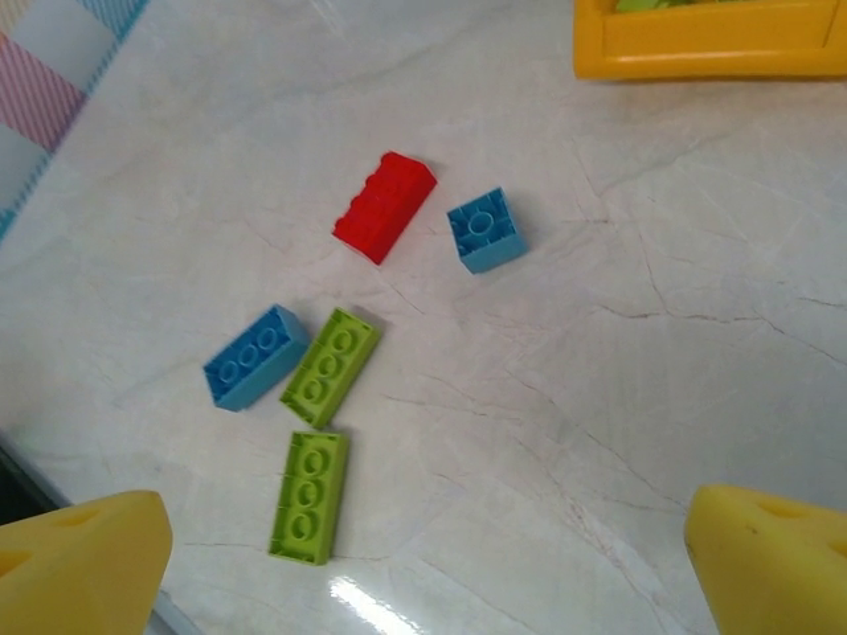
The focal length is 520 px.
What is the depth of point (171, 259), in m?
0.41
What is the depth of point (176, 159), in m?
0.47
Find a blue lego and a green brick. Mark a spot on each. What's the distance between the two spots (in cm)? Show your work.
Blue lego: pixel (269, 349), depth ≈ 30.0 cm
Green brick: pixel (336, 356), depth ≈ 29.4 cm
Difference in the image plane ≈ 4.0 cm
Depth difference = 30.0 - 29.4 = 0.6 cm
Distance = √(difference in the image plane² + depth difference²) = √(4.0² + 0.6²) = 4.0 cm
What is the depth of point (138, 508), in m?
0.09
